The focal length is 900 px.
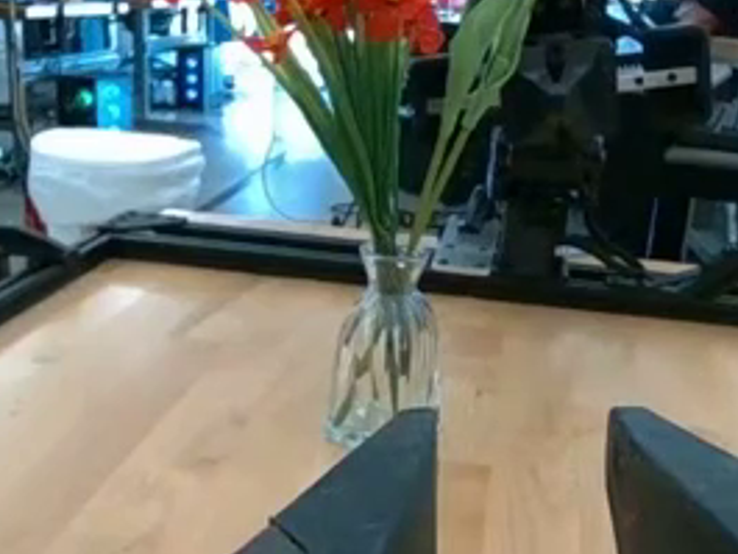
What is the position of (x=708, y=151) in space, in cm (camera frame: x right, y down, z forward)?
(45.3, -16.6, 117.3)

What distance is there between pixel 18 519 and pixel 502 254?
1.510ft

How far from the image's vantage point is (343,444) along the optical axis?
0.512m

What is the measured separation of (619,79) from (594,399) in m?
0.211

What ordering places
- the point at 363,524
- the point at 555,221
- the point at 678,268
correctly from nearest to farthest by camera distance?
the point at 363,524 → the point at 555,221 → the point at 678,268

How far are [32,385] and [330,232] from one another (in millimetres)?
373

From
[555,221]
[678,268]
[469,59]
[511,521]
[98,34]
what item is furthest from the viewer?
[98,34]

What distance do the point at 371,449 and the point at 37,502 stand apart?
0.396 metres

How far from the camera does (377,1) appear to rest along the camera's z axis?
41.3 cm

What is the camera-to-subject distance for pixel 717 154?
116.7cm

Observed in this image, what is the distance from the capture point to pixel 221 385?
1.907ft

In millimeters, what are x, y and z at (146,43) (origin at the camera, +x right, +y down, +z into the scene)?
(-1328, -1403, 5592)

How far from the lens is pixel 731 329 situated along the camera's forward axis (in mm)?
734

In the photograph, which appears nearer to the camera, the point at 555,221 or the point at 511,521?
the point at 511,521

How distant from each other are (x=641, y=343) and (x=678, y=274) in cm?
13.2

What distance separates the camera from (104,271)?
78.4 centimetres

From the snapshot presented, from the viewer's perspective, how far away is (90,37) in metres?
5.466

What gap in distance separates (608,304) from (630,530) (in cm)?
68.5

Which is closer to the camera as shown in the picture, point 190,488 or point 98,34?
point 190,488

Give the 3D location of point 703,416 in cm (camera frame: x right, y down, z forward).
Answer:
(21.9, 9.1, 57.1)

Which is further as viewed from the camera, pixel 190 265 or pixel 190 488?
pixel 190 265

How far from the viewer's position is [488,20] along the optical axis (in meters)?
0.372

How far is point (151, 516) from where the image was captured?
0.436 m
